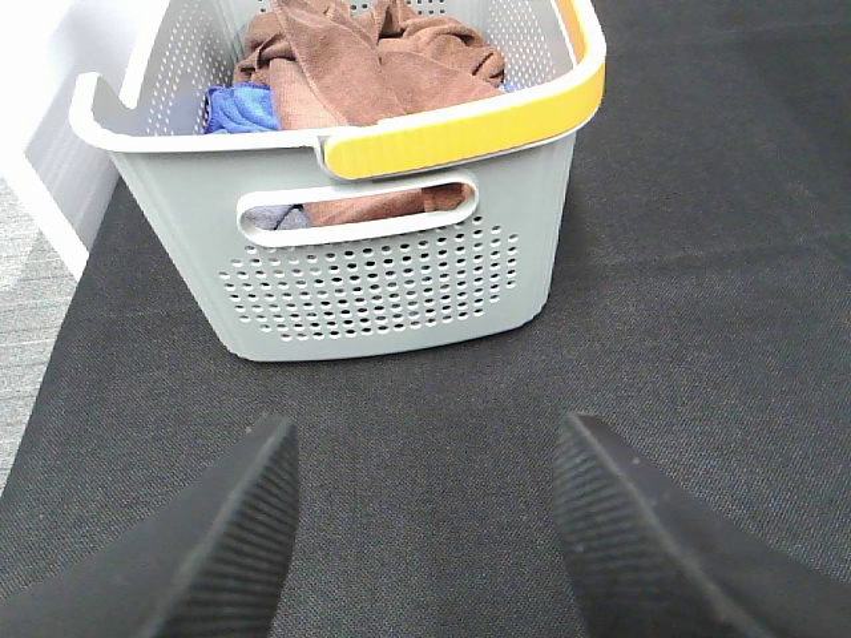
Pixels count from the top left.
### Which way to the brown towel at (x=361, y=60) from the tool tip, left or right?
left

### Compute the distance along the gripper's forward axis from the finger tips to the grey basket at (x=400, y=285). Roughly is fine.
roughly 26 cm

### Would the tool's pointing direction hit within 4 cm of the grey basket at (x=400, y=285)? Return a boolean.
false

